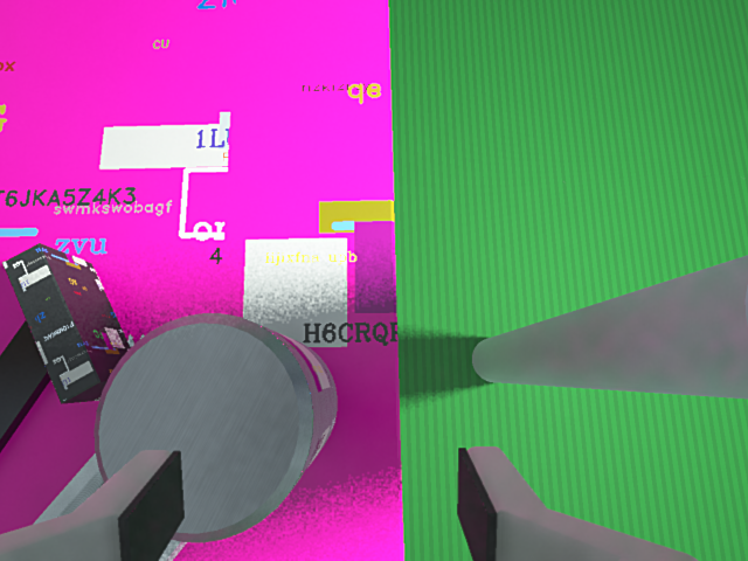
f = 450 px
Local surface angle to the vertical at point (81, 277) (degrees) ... 0
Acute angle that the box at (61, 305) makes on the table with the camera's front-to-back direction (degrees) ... 30
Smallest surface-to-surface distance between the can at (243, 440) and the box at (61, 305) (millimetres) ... 37
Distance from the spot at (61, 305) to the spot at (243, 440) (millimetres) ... 140
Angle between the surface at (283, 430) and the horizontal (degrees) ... 0
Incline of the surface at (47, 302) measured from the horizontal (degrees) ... 0
